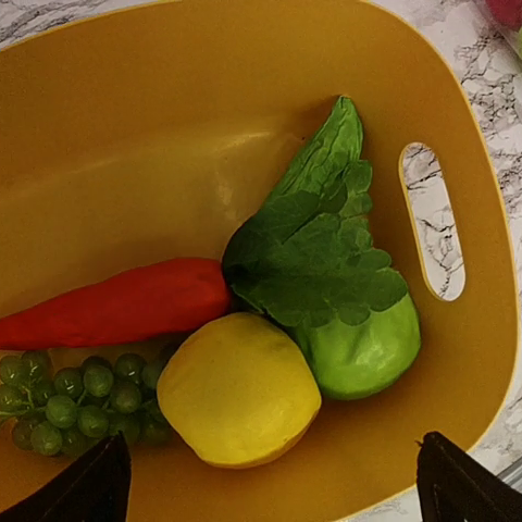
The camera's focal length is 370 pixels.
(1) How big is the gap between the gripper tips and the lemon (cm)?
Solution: 5.7 cm
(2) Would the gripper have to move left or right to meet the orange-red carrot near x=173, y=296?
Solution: left
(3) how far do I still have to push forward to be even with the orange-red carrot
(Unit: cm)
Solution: 9.5 cm
